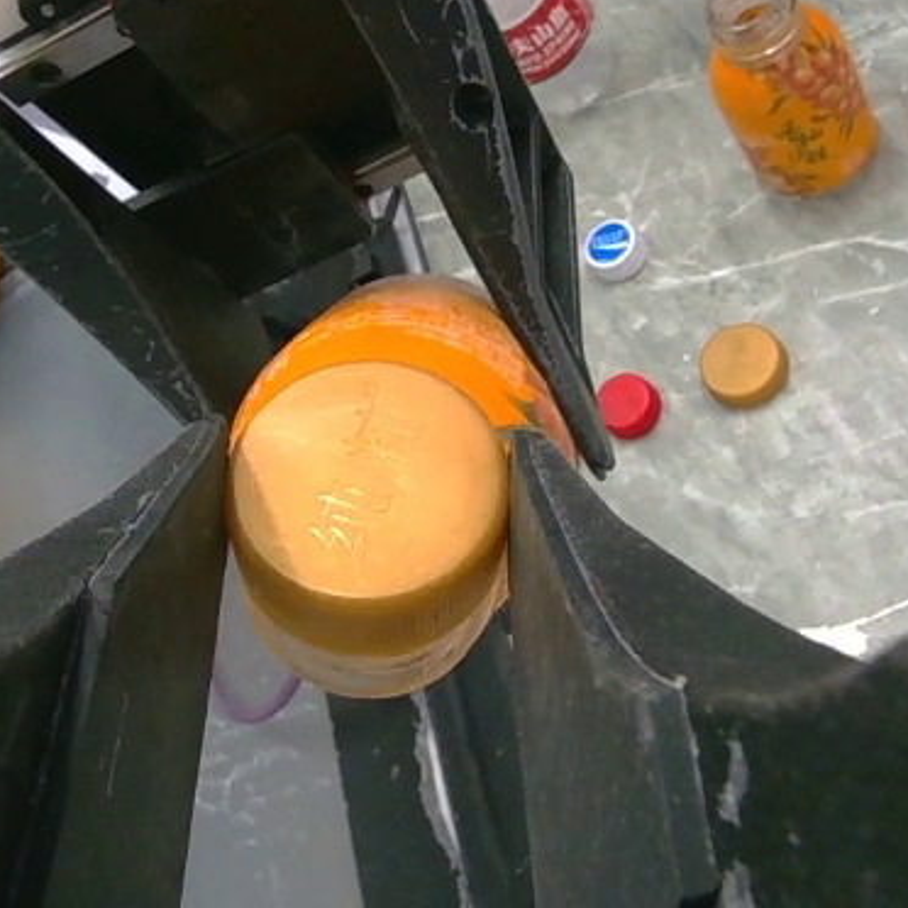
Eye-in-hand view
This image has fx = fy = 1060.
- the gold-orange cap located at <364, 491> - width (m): 0.035
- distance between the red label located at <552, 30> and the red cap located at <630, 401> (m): 0.211
